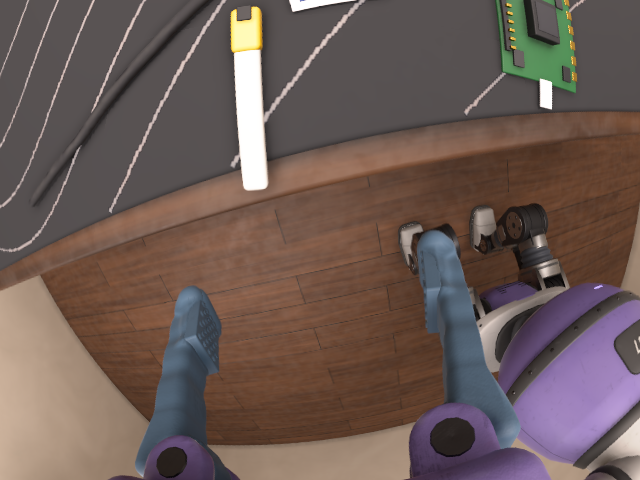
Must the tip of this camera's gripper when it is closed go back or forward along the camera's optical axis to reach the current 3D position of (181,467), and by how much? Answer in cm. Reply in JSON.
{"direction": "back", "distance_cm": 8.8}

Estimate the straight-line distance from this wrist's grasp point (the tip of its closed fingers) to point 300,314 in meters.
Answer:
1.196

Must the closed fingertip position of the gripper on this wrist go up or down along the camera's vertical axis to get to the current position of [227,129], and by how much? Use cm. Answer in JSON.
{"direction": "up", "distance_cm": 14.4}

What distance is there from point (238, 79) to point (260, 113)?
4.5 cm

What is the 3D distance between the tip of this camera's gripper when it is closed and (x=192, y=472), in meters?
0.097

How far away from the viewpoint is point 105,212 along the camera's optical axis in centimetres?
32.3

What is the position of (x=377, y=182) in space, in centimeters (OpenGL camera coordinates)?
(21.6, 21.6, -105.0)

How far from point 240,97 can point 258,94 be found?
0.75 inches

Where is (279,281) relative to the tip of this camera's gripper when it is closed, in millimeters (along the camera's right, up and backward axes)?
(-169, -156, -1076)

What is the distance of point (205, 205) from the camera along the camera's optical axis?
347mm

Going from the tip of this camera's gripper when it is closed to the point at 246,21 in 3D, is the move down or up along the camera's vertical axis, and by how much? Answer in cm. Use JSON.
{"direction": "up", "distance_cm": 24.5}

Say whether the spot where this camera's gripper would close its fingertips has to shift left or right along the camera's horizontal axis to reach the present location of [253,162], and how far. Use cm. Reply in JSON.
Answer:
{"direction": "left", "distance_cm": 6.7}

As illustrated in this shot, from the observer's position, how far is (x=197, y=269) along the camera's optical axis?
118.0 cm

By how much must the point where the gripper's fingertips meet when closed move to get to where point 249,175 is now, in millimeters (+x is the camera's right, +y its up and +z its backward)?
(-72, 91, -164)

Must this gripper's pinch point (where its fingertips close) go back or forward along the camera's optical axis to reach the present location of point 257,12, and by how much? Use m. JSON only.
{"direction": "forward", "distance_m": 0.091}

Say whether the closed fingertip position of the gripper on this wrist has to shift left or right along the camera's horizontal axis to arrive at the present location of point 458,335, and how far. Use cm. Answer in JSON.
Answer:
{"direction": "right", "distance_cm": 4.2}

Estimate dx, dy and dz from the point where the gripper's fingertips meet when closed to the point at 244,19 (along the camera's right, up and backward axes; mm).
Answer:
(-73, 245, -90)

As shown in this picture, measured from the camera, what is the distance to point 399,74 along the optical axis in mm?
272

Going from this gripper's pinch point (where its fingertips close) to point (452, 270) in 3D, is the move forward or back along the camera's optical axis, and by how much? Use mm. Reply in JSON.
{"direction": "back", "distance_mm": 35}

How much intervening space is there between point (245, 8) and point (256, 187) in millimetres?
198
